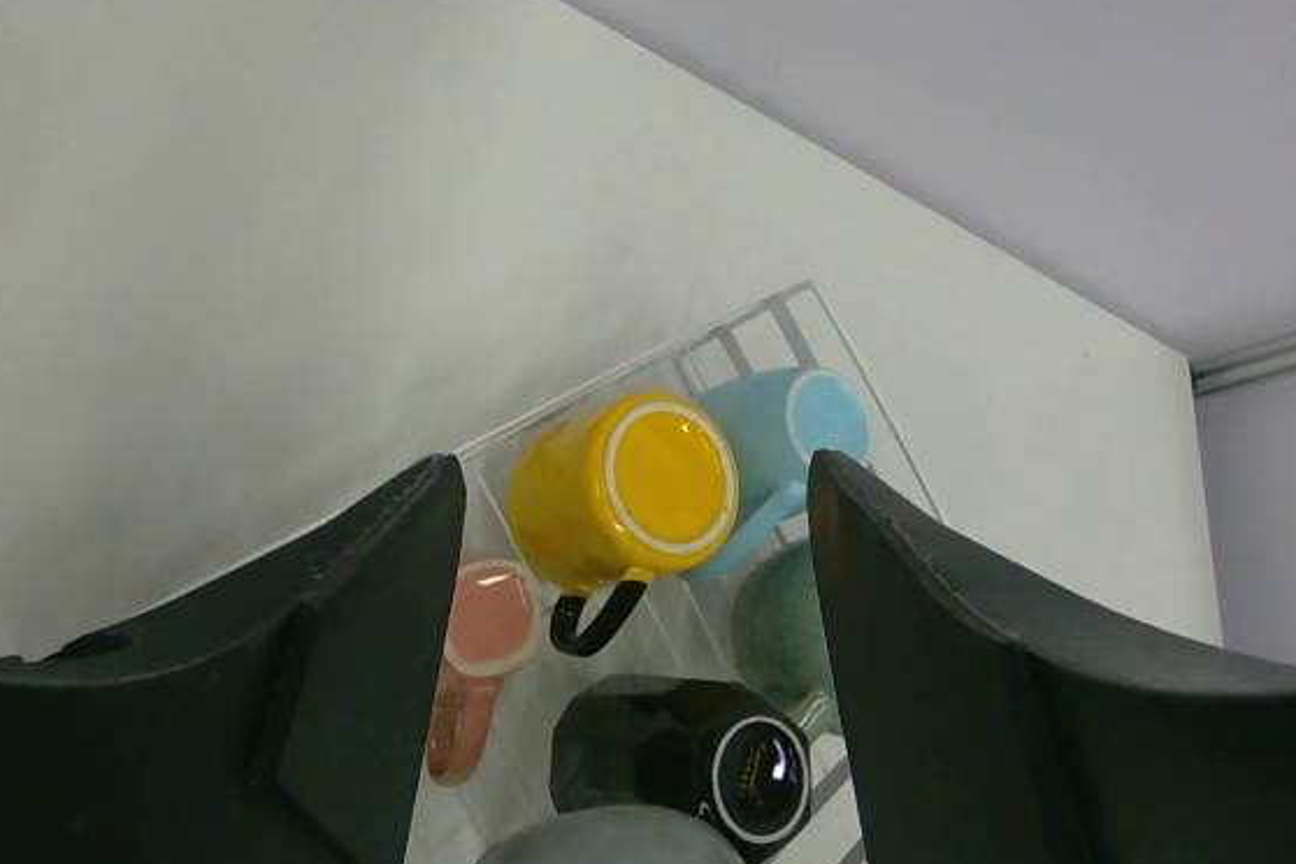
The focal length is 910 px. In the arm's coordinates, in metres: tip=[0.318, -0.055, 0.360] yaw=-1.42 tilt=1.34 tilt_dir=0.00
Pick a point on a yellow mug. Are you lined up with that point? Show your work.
Yellow mug: pixel (623, 498)
Spot straight below the gripper: (262, 661)
Gap right in the picture ≈ 0.117 m
Gap up in the picture ≈ 0.062 m
Picture right, in the arm's axes = (cos(yaw), sin(yaw)) = (cos(-1.42), sin(-1.42)) = (0.150, -0.989)
Picture up, in the arm's axes = (-sin(yaw), cos(yaw)) = (0.989, 0.150)
Move = gap right × picture right + gap up × picture up = 0.117 × (0.150, -0.989) + 0.062 × (0.989, 0.150) = (0.079, -0.106) m
New position = tip + move = (0.318, -0.055) + (0.079, -0.106) = (0.397, -0.161) m
Distance to move = √(0.079² + (-0.106)²) = 0.132 m
Lined up (within 0.02 m)? 0.132 ≥ 0.02, so no
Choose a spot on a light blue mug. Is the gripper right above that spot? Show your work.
Light blue mug: pixel (779, 416)
Spot straight below the gripper: (262, 661)
Gap right in the picture ≈ 0.191 m
Gap up in the picture ≈ 0.108 m
Picture right, in the arm's axes = (cos(yaw), sin(yaw)) = (cos(-1.42), sin(-1.42)) = (0.150, -0.989)
Picture up, in the arm's axes = (-sin(yaw), cos(yaw)) = (0.989, 0.150)
Move = gap right × picture right + gap up × picture up = 0.191 × (0.150, -0.989) + 0.108 × (0.989, 0.150) = (0.135, -0.173) m
New position = tip + move = (0.318, -0.055) + (0.135, -0.173) = (0.453, -0.228) m
Distance to move = √(0.135² + (-0.173)²) = 0.219 m
Lined up (within 0.02 m)? 0.219 ≥ 0.02, so no
